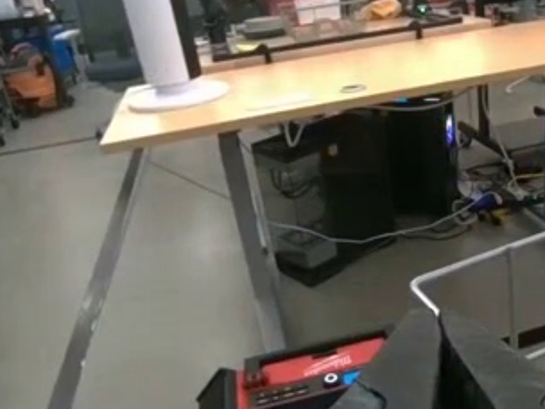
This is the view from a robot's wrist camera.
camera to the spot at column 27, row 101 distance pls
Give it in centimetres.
550.0 cm.
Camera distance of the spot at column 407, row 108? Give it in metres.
2.330 m.
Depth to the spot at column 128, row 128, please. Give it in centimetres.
162.0 cm.
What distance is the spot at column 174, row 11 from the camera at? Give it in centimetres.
168.4 cm.
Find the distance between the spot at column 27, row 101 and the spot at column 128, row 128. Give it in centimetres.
428.3 cm.
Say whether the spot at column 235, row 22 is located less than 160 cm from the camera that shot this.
Nope.
